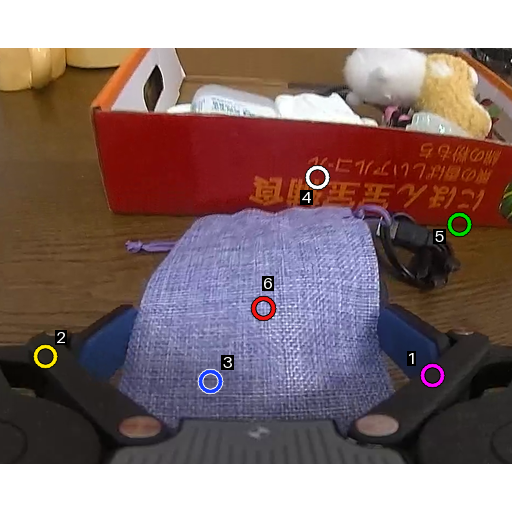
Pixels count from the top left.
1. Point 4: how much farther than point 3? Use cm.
around 9.6 cm
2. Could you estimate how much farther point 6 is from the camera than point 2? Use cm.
around 6.3 cm
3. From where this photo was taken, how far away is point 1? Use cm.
around 7.8 cm
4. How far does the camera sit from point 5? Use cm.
around 25.9 cm
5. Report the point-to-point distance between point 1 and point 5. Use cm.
around 21.5 cm
